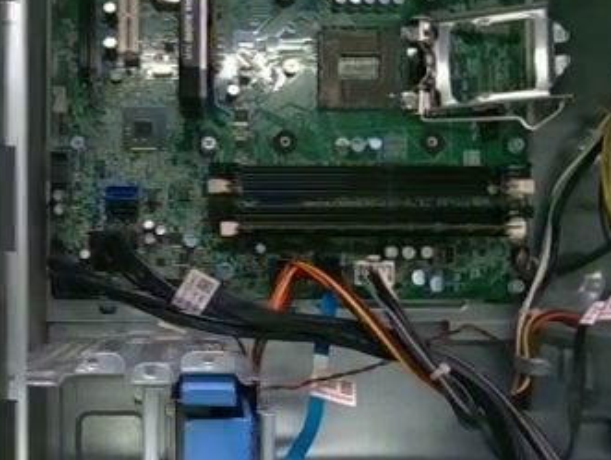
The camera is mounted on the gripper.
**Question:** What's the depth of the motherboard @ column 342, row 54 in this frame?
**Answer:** Approx. 38.3 cm.

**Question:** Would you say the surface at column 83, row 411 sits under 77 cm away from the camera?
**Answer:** Yes.

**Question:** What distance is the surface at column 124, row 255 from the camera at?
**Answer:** Approx. 31.1 cm.

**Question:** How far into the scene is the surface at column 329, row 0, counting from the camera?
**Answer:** Approx. 38.6 cm.

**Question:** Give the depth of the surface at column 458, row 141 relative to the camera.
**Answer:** Approx. 39.3 cm.

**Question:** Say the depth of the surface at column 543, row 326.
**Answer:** Approx. 36.9 cm.

